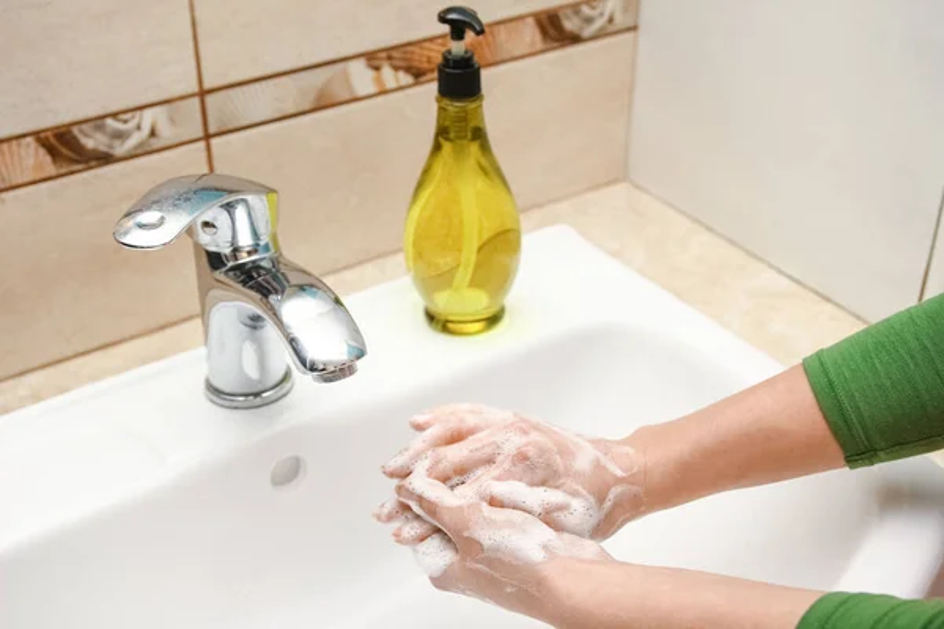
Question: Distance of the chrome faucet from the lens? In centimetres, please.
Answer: Estimated at 99.7 centimetres.

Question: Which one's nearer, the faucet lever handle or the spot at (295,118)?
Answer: The faucet lever handle is nearer the lens.

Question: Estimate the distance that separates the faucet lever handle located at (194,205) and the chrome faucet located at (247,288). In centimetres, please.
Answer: About 6.3 centimetres, straight-line.

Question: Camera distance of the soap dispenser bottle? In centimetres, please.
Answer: Looks like 108.8 centimetres.

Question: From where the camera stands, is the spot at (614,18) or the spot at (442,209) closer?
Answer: The closer one is the spot at (442,209).

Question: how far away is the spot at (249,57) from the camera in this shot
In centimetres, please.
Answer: Estimated at 109.3 centimetres.

